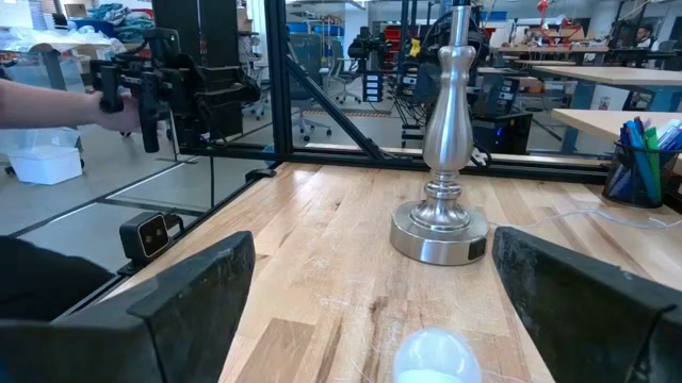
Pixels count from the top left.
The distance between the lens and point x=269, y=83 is 744 millimeters.
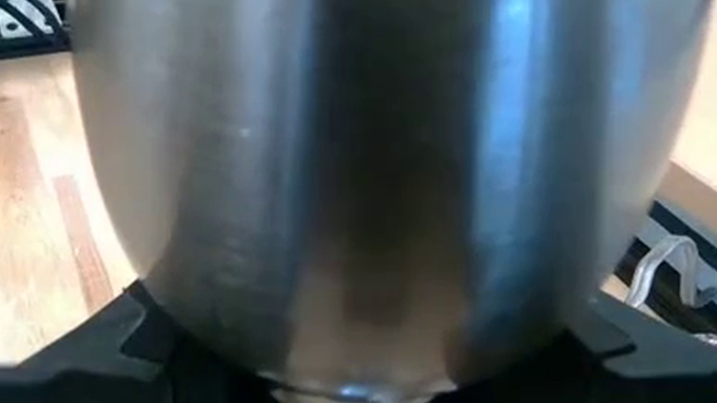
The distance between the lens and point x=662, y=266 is 413 millimeters.
